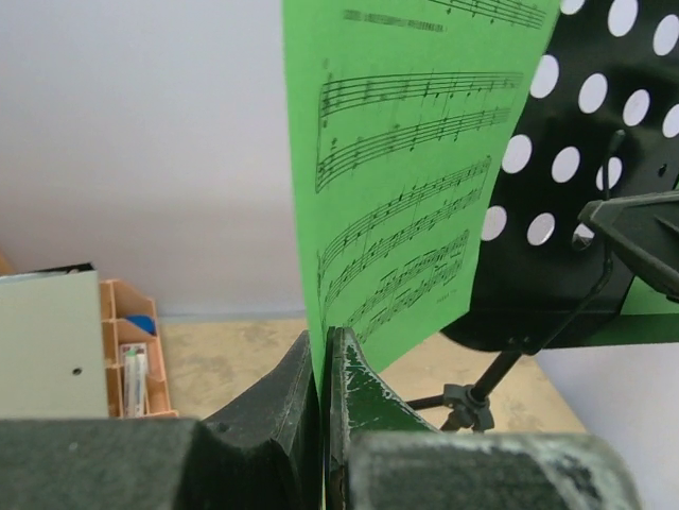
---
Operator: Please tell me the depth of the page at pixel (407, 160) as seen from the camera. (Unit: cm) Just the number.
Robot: 14.4
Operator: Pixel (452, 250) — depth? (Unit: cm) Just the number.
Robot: 21.2
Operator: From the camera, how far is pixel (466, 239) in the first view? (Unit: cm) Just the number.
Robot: 22.0
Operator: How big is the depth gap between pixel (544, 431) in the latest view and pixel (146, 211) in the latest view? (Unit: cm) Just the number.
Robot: 18.3
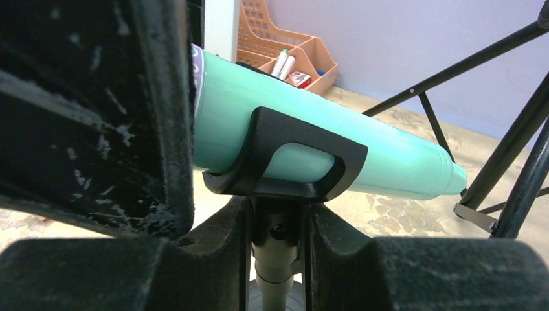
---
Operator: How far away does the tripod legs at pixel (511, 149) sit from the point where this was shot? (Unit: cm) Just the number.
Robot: 27.1
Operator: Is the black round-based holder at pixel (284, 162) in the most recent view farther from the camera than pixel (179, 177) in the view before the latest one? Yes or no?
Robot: No
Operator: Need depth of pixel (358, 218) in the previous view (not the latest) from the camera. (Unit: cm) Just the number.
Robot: 13.5
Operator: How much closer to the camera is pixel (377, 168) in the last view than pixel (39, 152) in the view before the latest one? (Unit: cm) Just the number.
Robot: 45.7
